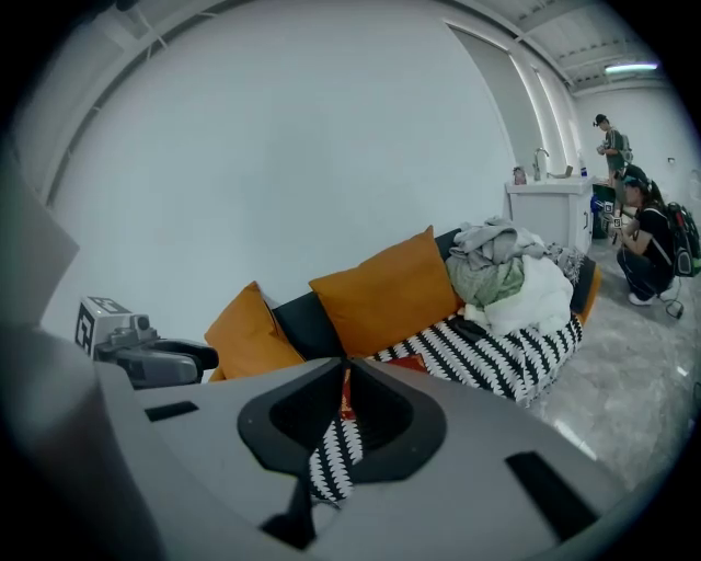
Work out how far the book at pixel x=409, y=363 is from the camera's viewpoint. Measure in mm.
489 mm.

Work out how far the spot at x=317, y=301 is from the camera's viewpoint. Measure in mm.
740 mm.

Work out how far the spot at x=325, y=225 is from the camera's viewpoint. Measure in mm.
703 mm.

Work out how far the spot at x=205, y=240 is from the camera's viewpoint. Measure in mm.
621 mm.

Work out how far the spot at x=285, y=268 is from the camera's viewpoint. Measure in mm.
728 mm.

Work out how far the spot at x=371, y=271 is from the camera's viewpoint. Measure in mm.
589 mm.

